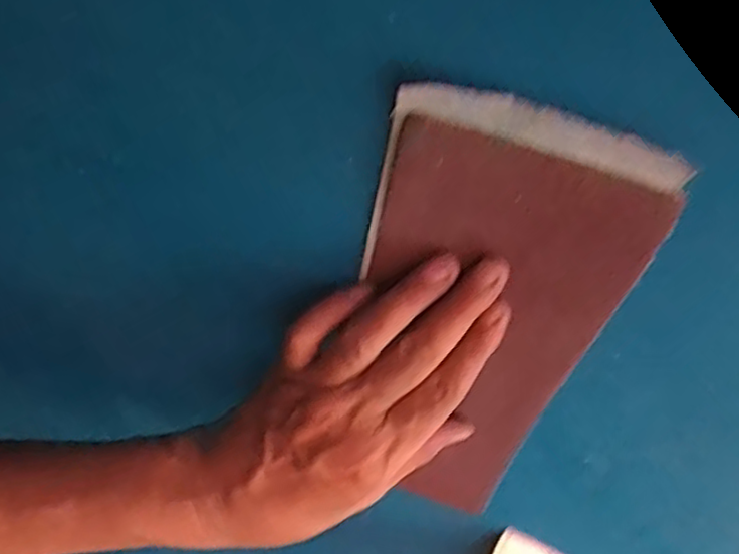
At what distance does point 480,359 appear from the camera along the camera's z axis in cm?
29.2

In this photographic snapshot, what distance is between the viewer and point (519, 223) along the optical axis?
0.848 feet

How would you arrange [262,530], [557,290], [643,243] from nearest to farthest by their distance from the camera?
[643,243] < [557,290] < [262,530]

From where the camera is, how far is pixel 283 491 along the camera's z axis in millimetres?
301

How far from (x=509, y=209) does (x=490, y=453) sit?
6.30 inches

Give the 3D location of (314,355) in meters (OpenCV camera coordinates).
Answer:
(-0.024, 0.035, 0.303)

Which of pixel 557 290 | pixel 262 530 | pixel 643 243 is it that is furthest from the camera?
pixel 262 530

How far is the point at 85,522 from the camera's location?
310 mm

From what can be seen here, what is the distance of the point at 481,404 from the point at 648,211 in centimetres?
14.1

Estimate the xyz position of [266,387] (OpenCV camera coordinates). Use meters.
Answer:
(-0.048, 0.052, 0.320)

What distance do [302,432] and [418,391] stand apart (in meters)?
0.054

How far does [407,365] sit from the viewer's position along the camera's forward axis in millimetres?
287

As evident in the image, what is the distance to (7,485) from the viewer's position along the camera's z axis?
0.308m

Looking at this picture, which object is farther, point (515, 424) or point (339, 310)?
point (515, 424)

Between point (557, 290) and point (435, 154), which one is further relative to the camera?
point (557, 290)

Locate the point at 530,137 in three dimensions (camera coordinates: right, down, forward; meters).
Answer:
(0.055, -0.047, 0.231)

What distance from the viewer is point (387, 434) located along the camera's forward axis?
0.958ft

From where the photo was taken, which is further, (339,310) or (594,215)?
(339,310)

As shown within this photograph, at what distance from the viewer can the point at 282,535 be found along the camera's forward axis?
31.9 centimetres

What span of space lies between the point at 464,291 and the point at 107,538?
0.199 m

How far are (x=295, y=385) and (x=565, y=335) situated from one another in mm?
121

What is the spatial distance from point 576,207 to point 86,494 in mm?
248

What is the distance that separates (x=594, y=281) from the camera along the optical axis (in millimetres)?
263
